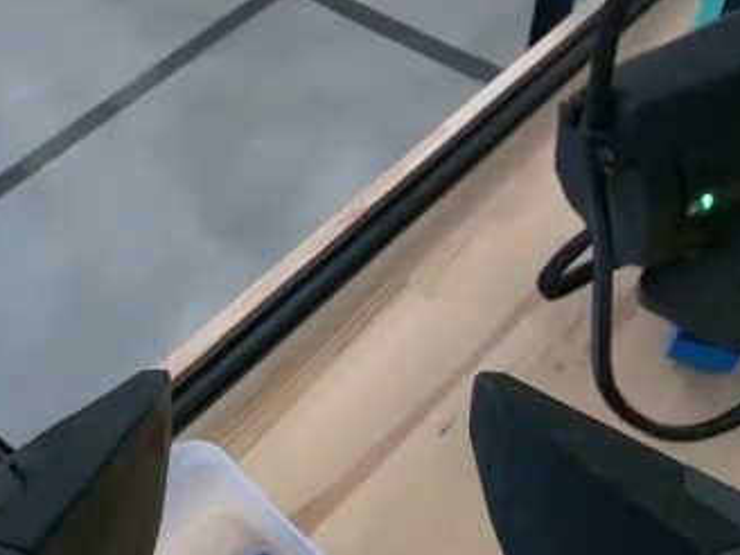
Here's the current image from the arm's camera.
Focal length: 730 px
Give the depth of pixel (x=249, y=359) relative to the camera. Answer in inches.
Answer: 17.2 inches.
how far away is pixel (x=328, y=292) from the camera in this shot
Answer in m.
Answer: Roughly 0.463 meters from the viewpoint.
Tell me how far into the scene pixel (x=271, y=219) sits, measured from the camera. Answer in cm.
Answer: Approximately 163.4 centimeters.
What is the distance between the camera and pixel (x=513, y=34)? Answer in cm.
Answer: Estimated at 195.3 centimeters.
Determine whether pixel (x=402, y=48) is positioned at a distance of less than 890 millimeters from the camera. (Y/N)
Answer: N.
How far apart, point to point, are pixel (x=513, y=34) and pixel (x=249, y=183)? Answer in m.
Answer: I get 0.803 meters.
